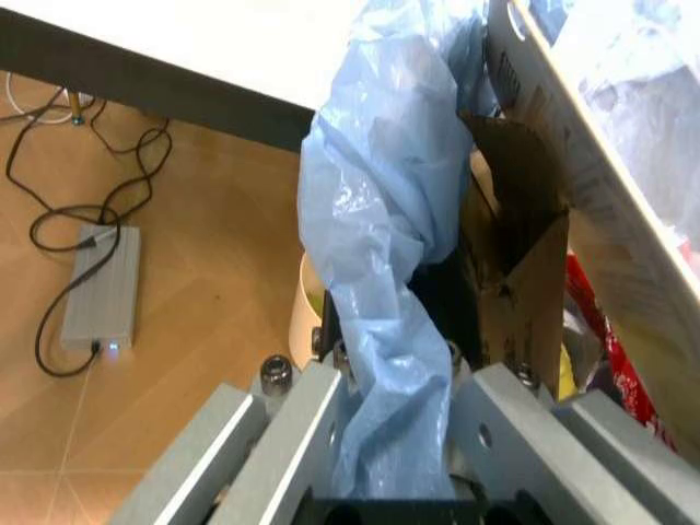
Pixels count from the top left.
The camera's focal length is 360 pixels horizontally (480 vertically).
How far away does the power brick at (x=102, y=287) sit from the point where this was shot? 85.1 centimetres
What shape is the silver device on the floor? It is a flat, rectangular box.
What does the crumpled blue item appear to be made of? Thin plastic
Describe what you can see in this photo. Metal gripper fingers reach in from the bottom of the view, with a crumpled blue plastic bag between them. To the right are an open cardboard box and some brightly coloured items, and the edge of a white surface crosses the top left. On the tan floor at the left, a silver box with a small light is connected to black cables.
